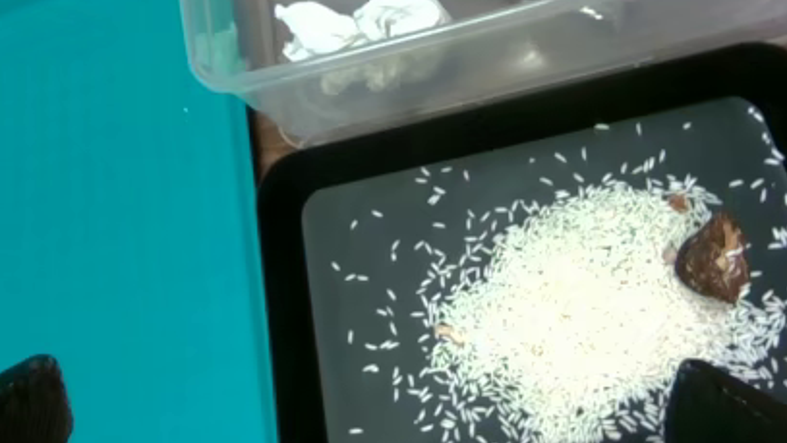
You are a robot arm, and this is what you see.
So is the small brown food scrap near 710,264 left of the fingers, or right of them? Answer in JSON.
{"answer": "right"}
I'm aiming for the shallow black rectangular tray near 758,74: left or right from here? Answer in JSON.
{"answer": "right"}
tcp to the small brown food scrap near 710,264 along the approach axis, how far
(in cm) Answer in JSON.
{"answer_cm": 15.6}
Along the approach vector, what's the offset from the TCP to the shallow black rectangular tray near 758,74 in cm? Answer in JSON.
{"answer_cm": 21.9}
